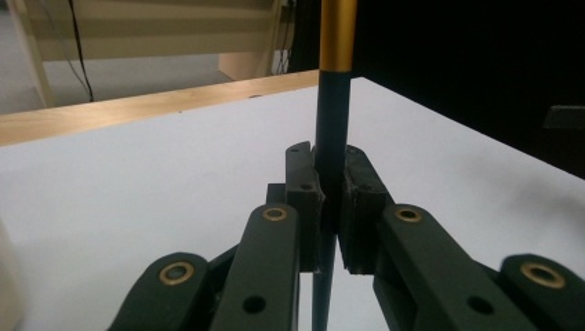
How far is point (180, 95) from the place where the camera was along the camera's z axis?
45.3cm

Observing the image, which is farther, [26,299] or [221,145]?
[221,145]

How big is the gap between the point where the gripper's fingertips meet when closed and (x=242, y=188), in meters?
0.180

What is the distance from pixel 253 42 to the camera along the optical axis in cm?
179.2

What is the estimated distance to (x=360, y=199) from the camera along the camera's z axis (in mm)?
79

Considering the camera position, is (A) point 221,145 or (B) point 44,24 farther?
(B) point 44,24

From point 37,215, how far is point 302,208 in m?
0.237

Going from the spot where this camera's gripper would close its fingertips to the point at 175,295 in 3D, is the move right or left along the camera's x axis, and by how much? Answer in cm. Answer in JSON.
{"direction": "left", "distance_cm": 3.0}

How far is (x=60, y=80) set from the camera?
1636mm

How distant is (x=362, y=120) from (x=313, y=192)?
1.286 feet

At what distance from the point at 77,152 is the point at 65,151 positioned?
0.011 m

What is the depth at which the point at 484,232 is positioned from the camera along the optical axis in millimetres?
296

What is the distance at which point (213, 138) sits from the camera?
34.2cm

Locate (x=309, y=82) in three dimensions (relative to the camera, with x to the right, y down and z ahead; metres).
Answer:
(0.034, -0.166, 0.593)

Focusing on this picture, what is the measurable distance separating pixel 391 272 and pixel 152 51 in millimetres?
1664

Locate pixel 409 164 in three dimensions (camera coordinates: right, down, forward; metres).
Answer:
(0.145, -0.001, 0.373)

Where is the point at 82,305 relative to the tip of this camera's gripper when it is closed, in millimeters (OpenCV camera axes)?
(-134, 75, 62)

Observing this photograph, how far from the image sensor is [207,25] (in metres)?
1.561

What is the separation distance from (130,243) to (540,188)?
46.7cm

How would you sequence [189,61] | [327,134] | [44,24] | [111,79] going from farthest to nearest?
[189,61] → [111,79] → [44,24] → [327,134]

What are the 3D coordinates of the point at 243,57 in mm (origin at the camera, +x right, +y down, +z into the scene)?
(-339, -747, 2060)

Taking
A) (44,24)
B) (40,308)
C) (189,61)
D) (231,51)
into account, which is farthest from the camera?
(189,61)

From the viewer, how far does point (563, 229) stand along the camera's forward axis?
0.321 meters

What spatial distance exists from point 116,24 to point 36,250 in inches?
55.98

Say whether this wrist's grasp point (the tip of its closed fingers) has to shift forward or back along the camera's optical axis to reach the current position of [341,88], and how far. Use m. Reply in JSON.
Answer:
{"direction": "back", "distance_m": 0.031}

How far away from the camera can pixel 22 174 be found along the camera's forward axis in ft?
0.813
